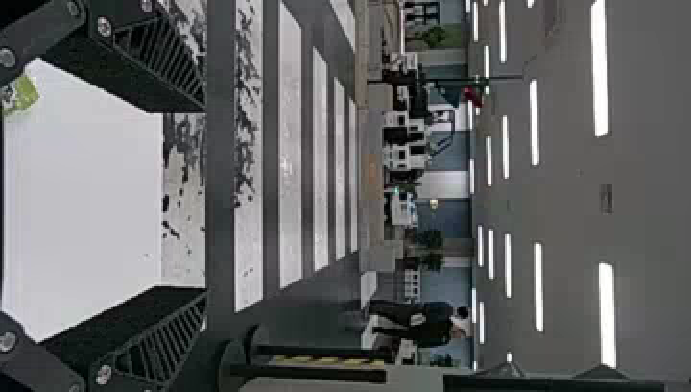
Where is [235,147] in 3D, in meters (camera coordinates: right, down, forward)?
(-0.649, -0.289, 2.469)

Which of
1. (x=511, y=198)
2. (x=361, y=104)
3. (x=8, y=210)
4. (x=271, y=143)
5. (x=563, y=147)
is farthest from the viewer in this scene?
(x=511, y=198)

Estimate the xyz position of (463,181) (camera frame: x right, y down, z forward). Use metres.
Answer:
(3.717, -0.454, 13.069)

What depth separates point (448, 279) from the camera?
1334.4cm

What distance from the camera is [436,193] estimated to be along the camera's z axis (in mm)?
13327

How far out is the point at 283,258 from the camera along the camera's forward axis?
3206 millimetres

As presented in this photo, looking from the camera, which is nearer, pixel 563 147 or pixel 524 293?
pixel 563 147

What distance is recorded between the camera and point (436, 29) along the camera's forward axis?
12.75 meters

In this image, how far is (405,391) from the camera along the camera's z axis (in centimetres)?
242.3

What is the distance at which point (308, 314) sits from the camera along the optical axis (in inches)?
150.13

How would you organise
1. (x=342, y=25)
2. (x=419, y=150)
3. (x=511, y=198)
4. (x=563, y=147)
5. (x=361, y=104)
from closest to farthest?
(x=563, y=147) < (x=342, y=25) < (x=361, y=104) < (x=511, y=198) < (x=419, y=150)

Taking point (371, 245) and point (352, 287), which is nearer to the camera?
point (352, 287)

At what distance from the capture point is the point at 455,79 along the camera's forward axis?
623.3 cm

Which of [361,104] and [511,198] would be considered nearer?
[361,104]

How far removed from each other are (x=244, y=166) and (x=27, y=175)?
7.231 feet

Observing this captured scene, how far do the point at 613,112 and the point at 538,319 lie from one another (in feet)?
11.34

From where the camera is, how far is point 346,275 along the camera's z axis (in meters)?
5.52

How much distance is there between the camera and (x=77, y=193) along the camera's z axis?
0.46 metres

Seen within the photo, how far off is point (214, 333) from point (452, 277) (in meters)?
12.02

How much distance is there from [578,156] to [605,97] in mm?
839

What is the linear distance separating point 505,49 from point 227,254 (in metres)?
7.41

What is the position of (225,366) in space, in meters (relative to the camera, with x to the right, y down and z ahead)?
(-0.639, 0.908, 2.222)

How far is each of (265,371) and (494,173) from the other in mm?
8364
